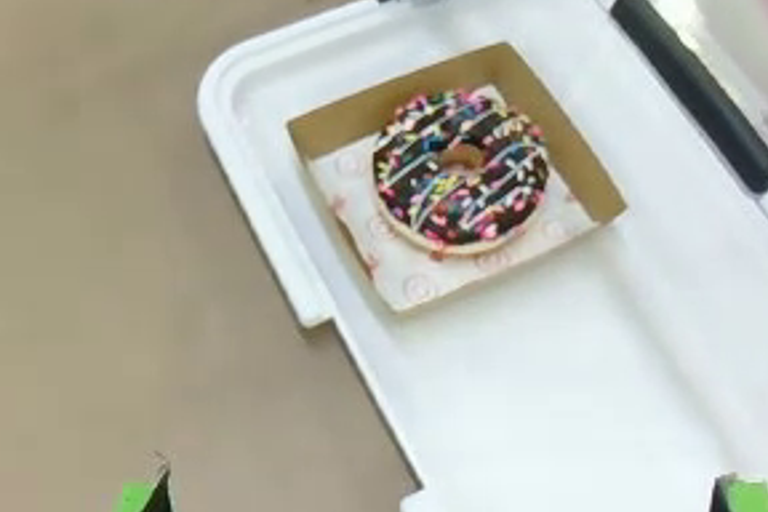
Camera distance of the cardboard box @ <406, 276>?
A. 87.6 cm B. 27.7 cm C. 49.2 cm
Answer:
C
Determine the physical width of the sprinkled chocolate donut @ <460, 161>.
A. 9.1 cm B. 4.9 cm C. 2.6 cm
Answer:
A
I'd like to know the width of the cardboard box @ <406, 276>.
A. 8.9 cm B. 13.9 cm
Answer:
B
